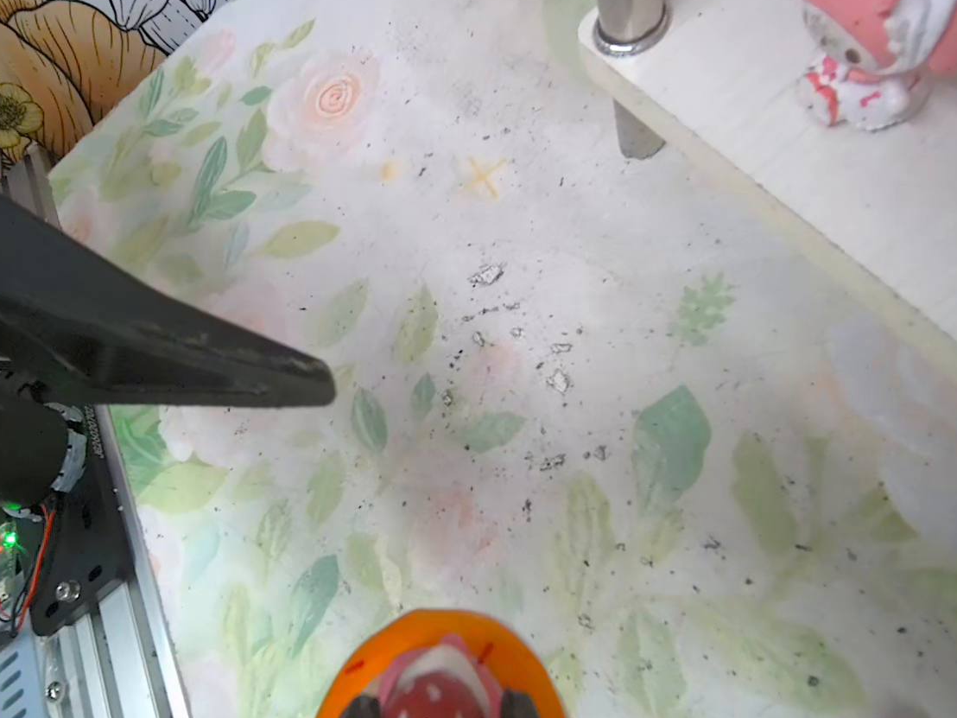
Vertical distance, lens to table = 25.8 centimeters.
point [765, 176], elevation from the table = 6.5 centimeters.
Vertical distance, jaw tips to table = 16.0 centimeters.
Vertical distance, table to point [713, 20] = 6.5 centimeters.
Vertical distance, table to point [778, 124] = 6.5 centimeters.
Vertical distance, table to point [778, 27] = 6.5 centimeters.
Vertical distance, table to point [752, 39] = 6.5 centimeters.
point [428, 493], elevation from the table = 0.0 centimeters.
